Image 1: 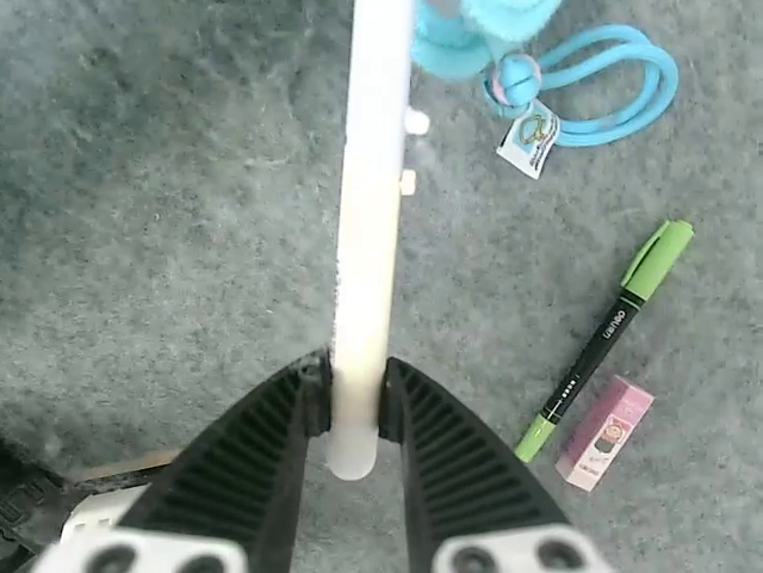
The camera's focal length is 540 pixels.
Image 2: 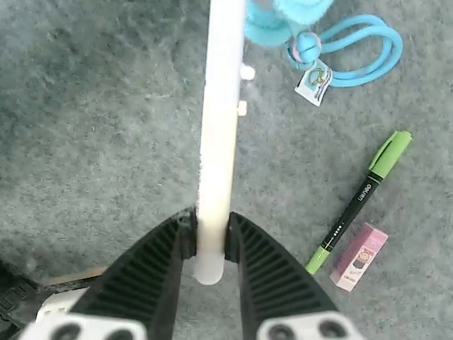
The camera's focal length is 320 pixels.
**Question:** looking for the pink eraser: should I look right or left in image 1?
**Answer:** Right

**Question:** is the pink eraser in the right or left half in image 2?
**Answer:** Right

